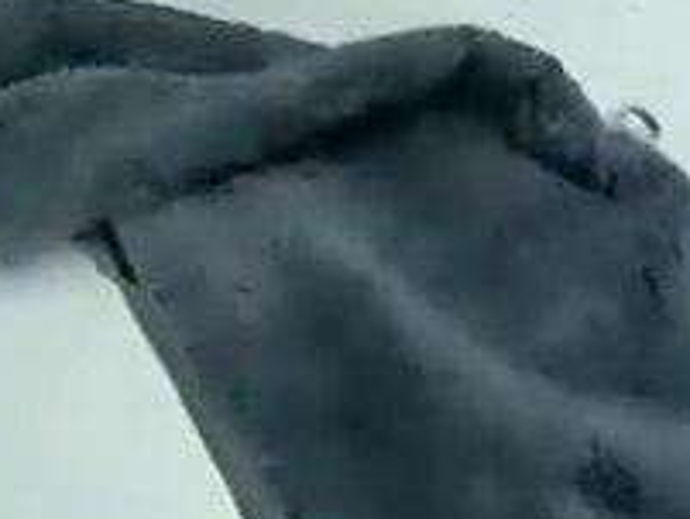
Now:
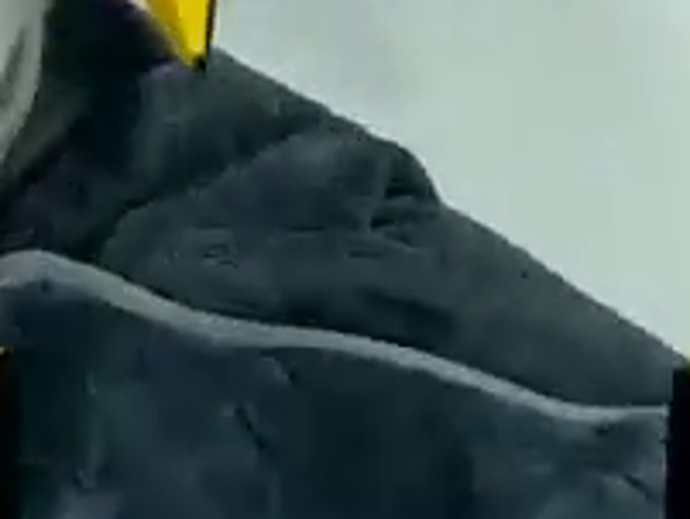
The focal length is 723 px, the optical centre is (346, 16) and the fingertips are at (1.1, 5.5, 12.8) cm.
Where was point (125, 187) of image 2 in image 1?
out of view
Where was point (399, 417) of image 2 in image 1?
[85, 107]
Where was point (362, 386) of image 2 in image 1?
[56, 98]
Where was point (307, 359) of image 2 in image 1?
[19, 100]
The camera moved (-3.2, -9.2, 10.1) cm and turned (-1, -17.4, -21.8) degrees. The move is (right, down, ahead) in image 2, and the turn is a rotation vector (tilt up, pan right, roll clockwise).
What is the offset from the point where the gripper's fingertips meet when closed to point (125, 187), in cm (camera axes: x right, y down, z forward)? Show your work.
In image 1: out of view, so can't triangulate
Depth ≈ 19.4 cm
Right of the camera ≈ -6.2 cm
Down from the camera ≈ 4.8 cm
From the fingertips = (right, down, depth) - fingertips = (-6.2, 4.8, 19.4) - (1.1, 5.5, 12.8) = (-7.3, -0.7, 6.6) cm
Between the fingers? no
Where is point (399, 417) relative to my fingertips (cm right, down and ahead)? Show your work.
In image 1: (85, 107)
Lens distortion: too large to triangulate
Depth ≈ 15.9 cm
Right of the camera ≈ 1.3 cm
Down from the camera ≈ 9.9 cm
From the fingertips = (right, down, depth) - fingertips = (1.3, 9.9, 15.9) - (1.1, 5.5, 12.8) = (0.2, 4.4, 3.1) cm
Between the fingers? no
